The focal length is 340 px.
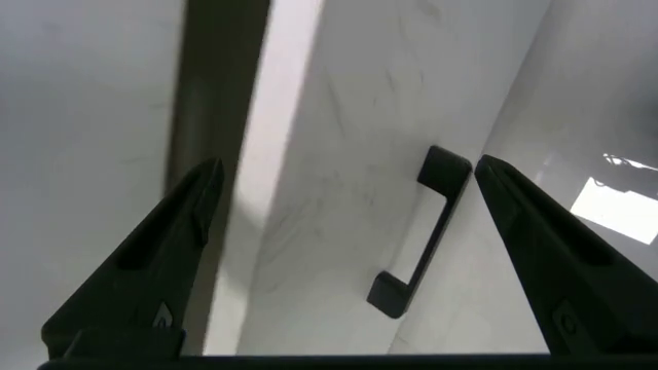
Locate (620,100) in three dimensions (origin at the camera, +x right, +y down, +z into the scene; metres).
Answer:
(0.351, -0.108, 0.403)

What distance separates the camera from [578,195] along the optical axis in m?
0.430

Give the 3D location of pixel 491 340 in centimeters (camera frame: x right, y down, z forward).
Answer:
(27.3, 25.2, 56.1)

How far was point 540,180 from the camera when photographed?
1.513ft

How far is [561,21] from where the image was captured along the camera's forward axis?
0.381 meters

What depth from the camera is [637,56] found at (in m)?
0.415

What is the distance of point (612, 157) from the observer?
0.393m

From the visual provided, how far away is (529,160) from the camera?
48.0 cm

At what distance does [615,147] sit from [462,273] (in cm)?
27.3

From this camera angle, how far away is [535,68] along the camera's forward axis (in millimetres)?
402

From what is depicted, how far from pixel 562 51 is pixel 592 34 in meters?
0.035

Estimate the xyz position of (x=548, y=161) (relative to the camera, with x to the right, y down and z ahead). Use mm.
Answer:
(291, -37, 443)

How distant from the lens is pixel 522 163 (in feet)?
1.611

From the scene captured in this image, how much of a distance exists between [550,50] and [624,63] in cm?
9.7

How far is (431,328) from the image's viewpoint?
0.638 metres
